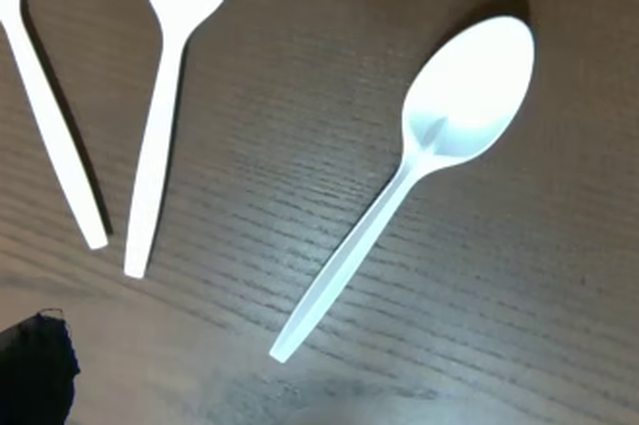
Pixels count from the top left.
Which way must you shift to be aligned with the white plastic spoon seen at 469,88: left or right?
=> right
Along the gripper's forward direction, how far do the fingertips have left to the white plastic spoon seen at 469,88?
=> 5.6 inches
